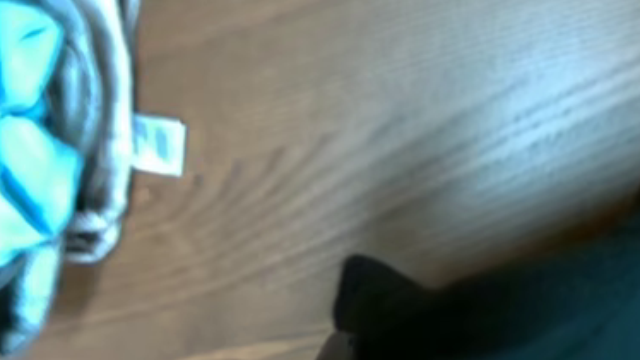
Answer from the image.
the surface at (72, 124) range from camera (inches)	14
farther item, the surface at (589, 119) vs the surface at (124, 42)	surface at (124, 42)
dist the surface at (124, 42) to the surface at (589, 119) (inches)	12
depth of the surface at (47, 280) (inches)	14
